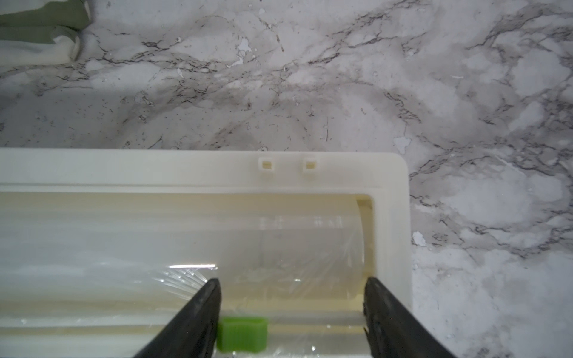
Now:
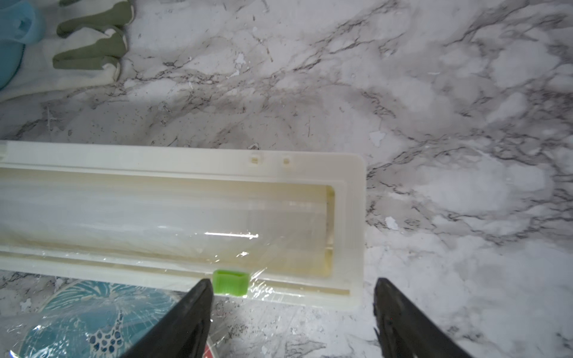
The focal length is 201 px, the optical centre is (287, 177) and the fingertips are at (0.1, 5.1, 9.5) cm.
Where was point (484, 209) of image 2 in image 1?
[509, 221]
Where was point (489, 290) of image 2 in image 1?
[516, 306]
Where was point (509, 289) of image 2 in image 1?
[534, 304]
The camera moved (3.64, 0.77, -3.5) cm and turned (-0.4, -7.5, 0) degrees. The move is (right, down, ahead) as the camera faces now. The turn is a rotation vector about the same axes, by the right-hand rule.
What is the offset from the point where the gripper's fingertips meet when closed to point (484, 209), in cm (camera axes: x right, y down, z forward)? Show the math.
Match in image 1: (509, 221)
Lens distortion: small
Without the rotation = (509, 221) rotated by (0.4, 7.5, 0) degrees = (577, 227)
Parallax in x = 577 − 484 = 93 px
Pixels from centre = 577 − 287 = 290 px
Depth = (focal length × move right − pixels from centre × move ahead) ÷ parallax = (201 × 3.64 − 290 × (-3.5)) ÷ 93 = (731.64 − (-1015)) ÷ 93 = 1746.64 ÷ 93 = 18.8 cm
Right of the camera ≈ 18.5 cm
Down from the camera ≈ 2.8 cm
Offset = (right, down, depth) − fingertips = (18.5, 2.8, 18.8) − (0.1, 5.1, 9.5) = (18.4, -2.3, 9.3) cm
Between the fingers? no
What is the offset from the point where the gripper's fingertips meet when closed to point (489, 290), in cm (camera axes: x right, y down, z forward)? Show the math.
Match in image 1: (516, 306)
Lens distortion: small
Without the rotation = (516, 306) rotated by (0.4, 7.5, 0) degrees = (586, 328)
Parallax in x = 586 − 489 = 97 px
Pixels from centre = 586 − 287 = 299 px
Depth = (focal length × move right − pixels from centre × move ahead) ÷ parallax = (201 × 3.64 − 299 × (-3.5)) ÷ 97 = (731.64 − (-1046.5)) ÷ 97 = 1778.14 ÷ 97 = 18.3 cm
Right of the camera ≈ 18.4 cm
Down from the camera ≈ 9.6 cm
Offset = (right, down, depth) − fingertips = (18.4, 9.6, 18.3) − (0.1, 5.1, 9.5) = (18.3, 4.5, 8.8) cm
Between the fingers? no
